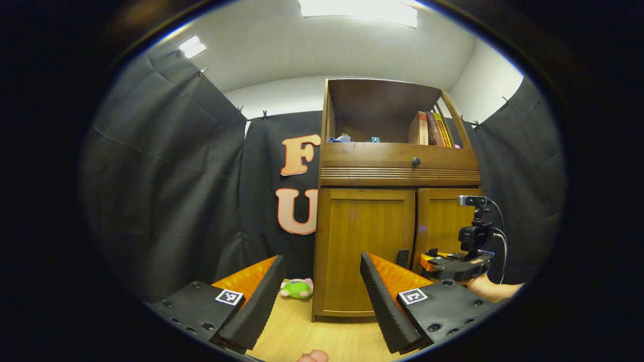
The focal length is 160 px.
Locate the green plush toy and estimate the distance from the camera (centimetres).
(297,288), 62.1 cm
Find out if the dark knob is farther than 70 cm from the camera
No
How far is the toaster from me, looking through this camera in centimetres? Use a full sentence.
I can't find the toaster in this picture.
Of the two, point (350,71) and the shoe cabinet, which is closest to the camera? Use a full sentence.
Between point (350,71) and the shoe cabinet, the one closer to the camera is the shoe cabinet.
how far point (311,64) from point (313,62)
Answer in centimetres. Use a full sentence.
The distance of point (311,64) from point (313,62) is about 5.2 cm.
